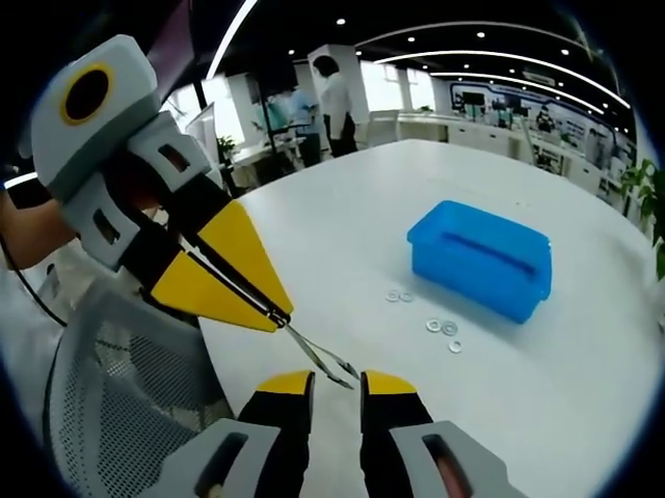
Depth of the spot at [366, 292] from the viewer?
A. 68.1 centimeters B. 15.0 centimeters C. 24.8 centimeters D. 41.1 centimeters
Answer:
C. 24.8 centimeters
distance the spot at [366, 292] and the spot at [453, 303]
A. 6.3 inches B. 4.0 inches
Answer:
B. 4.0 inches
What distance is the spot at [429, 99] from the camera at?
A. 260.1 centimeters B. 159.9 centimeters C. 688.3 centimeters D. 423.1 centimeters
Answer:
D. 423.1 centimeters
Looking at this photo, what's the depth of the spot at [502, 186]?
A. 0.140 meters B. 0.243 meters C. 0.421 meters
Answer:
C. 0.421 meters
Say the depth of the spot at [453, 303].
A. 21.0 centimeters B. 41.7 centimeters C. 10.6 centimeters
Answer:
A. 21.0 centimeters
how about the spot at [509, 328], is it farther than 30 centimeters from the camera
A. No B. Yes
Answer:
A. No
